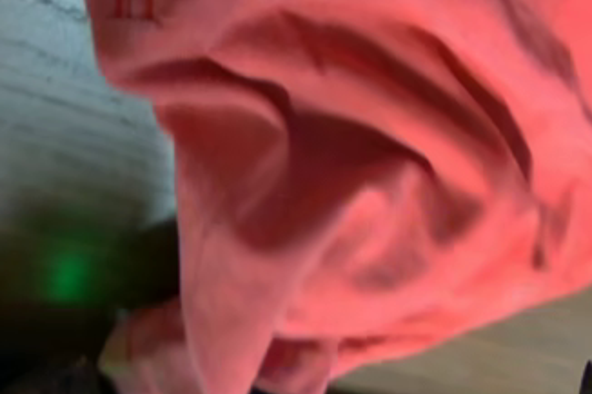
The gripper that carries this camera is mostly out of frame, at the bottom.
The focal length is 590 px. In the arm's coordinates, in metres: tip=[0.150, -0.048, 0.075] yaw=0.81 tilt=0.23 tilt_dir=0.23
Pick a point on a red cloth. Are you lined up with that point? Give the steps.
Red cloth: at (522, 68)
Spot straight below the gripper: (292, 178)
Gap right in the picture ≈ 0.067 m
Gap up in the picture ≈ 0.015 m
Picture right, in the arm's axes = (cos(yaw), sin(yaw)) = (cos(0.81), sin(0.81)) = (0.689, 0.724)
Picture up, in the arm's axes = (-sin(yaw), cos(yaw)) = (-0.724, 0.689)
Move = gap right * picture right + gap up * picture up = 0.067 * (0.689, 0.724) + 0.015 * (-0.724, 0.689) = (0.035, 0.059) m
Target = tip + move = (0.150, -0.048) + (0.035, 0.059) = (0.185, 0.011) m
Distance to move = sqrt(0.035^2 + 0.059^2) = 0.069 m
Lined up (within 0.02 m)? 0.069 >= 0.02, so no
